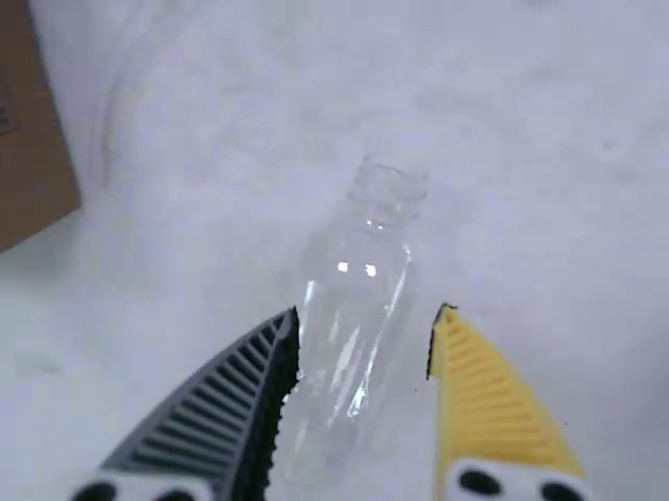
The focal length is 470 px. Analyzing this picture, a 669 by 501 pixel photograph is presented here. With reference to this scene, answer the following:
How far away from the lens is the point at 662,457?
6.96 inches

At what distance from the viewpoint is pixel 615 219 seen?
14.3 cm

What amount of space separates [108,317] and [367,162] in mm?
133

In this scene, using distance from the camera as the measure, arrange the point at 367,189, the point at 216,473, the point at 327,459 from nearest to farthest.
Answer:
1. the point at 216,473
2. the point at 367,189
3. the point at 327,459

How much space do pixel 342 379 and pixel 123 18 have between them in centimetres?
14.9

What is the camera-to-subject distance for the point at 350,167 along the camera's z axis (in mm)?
153

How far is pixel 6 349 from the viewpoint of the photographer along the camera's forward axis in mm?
227

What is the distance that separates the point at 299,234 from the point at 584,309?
0.326 feet

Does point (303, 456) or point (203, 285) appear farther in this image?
point (303, 456)

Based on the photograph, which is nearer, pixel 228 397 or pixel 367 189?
pixel 228 397

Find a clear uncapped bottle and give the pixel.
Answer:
(362, 282)

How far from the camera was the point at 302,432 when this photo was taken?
0.210m

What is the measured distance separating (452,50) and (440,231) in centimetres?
5.5

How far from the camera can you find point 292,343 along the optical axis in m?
0.118

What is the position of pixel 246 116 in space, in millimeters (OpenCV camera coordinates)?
(-29, -44, 153)

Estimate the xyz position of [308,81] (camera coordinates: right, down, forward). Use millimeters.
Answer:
(-8, -52, 144)

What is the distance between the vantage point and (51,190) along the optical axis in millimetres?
167

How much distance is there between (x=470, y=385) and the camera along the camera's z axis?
101 mm
